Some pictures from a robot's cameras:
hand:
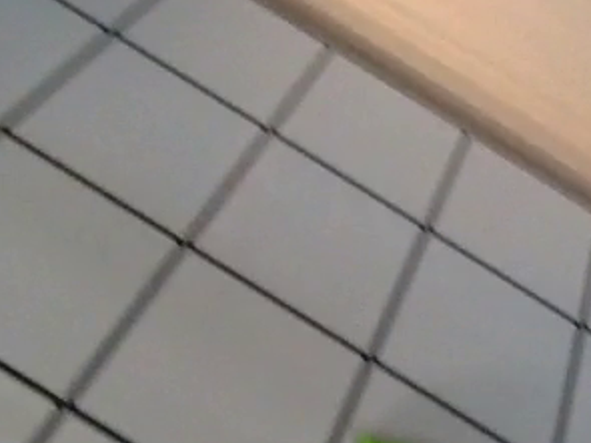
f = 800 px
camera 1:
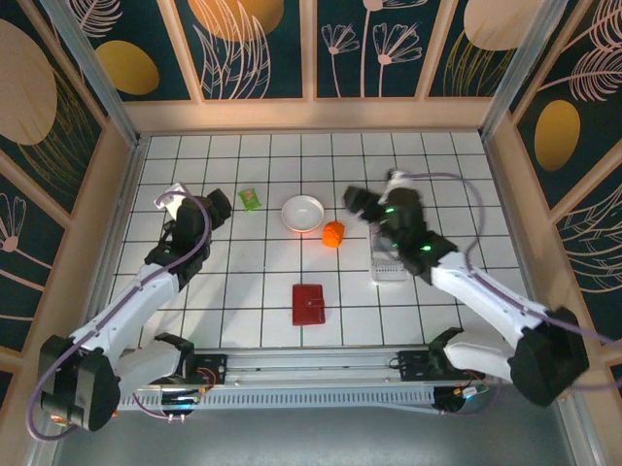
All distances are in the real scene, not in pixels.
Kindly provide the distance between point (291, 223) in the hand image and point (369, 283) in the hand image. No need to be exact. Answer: ~49 mm
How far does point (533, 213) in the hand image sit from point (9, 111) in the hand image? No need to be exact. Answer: ~299 mm
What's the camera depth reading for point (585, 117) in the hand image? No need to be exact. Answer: ~508 mm
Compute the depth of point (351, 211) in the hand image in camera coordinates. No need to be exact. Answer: ~420 mm
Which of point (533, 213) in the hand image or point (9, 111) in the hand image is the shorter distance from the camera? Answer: Point (9, 111) in the hand image
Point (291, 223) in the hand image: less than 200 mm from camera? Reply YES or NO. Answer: NO
